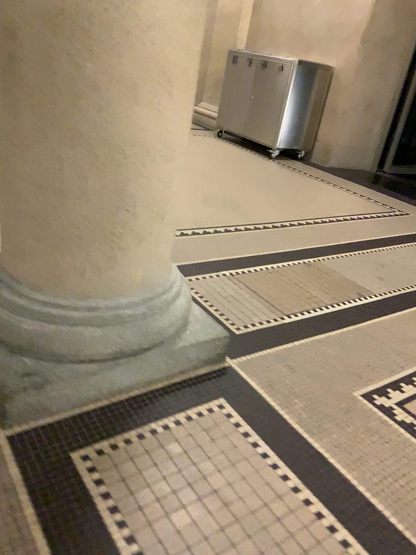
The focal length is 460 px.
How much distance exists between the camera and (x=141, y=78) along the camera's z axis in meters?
1.07

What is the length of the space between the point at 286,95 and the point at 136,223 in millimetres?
4113

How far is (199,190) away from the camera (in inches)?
136

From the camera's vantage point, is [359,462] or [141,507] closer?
[141,507]

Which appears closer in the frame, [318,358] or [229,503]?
[229,503]

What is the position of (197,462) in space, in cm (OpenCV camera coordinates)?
(-3, 48, 117)

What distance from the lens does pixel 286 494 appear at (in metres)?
1.12

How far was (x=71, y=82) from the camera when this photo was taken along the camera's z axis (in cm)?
105

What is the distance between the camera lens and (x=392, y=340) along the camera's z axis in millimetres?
1910

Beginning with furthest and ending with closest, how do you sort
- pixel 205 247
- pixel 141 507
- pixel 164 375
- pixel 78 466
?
pixel 205 247
pixel 164 375
pixel 78 466
pixel 141 507

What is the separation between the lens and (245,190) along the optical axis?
3.68 metres

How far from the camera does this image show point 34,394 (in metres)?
1.19

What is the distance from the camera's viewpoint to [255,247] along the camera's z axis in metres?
2.62

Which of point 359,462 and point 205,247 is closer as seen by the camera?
point 359,462

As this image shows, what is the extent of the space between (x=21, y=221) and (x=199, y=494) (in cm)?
82

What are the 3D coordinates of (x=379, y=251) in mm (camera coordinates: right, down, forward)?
(1080, -125, 2896)

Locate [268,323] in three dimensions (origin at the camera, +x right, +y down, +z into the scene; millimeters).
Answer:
(248, 208, 1865)

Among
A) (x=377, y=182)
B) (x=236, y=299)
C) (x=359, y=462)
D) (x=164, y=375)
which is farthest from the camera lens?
(x=377, y=182)

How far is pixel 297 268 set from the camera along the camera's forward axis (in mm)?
2432

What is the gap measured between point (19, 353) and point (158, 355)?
1.28ft

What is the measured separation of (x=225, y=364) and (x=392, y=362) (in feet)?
2.20

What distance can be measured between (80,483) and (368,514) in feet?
2.27

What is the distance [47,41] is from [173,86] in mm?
298
